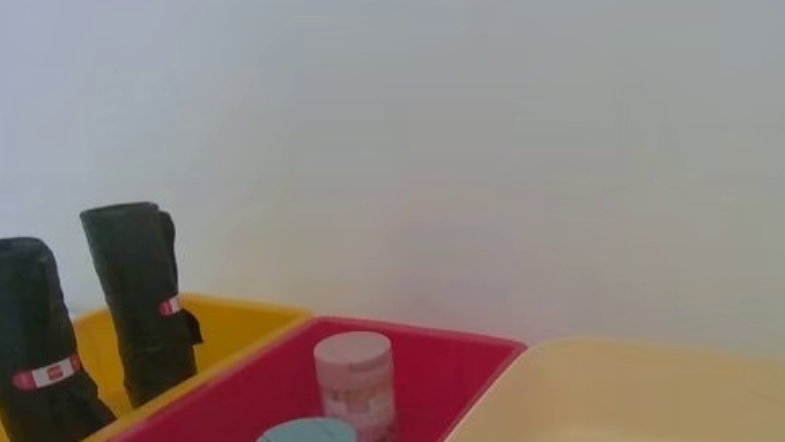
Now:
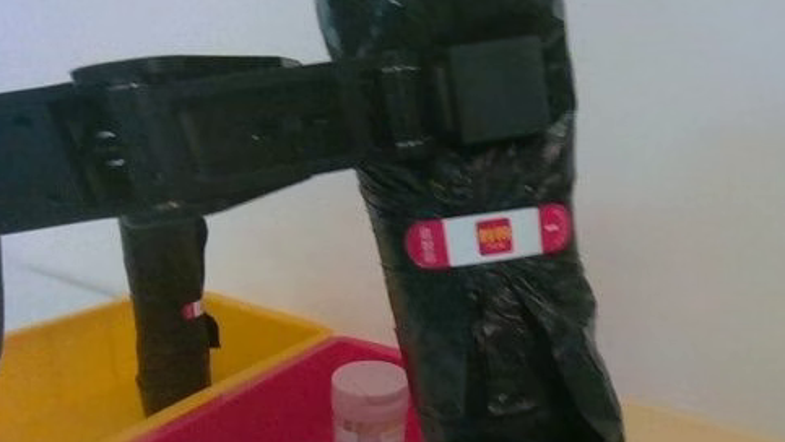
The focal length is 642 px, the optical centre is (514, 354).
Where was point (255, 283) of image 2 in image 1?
[232, 279]
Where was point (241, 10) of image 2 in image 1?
[180, 5]
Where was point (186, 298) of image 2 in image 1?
[161, 295]
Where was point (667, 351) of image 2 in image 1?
[643, 290]
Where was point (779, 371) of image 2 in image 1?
[755, 294]
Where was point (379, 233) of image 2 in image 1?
moved
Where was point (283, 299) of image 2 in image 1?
[262, 292]
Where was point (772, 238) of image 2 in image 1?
[732, 160]
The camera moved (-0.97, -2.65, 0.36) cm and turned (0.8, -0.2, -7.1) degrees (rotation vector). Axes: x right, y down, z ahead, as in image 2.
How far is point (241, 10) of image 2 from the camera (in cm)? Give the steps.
Match in image 1: (180, 5)
Lens distortion: small
Without the rotation = (180, 5) rotated by (-0.8, 0.2, 7.1) degrees = (230, -21)
Disparity in y = -21 − 10 = -31 px
Pixels from centre = -21 − 354 = -375 px
Depth = (focal length × move down − pixels from centre × move ahead) ÷ disparity = (642 × (-2.65) − (-375) × 0.36) ÷ (-31) = (-1701.3 − (-135)) ÷ (-31) = -1566.3 ÷ (-31) = 50.5 cm
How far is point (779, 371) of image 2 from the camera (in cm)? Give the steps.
Match in image 1: (755, 294)
Lens distortion: small
Without the rotation = (755, 294) rotated by (-0.8, 0.2, 7.1) degrees = (762, 333)
Disparity in y = 333 − 371 = -38 px
Pixels from centre = 333 − 354 = -21 px
Depth = (focal length × move down − pixels from centre × move ahead) ÷ disparity = (642 × (-2.65) − (-21) × 0.36) ÷ (-38) = (-1701.3 − (-7.56)) ÷ (-38) = -1693.74 ÷ (-38) = 44.6 cm
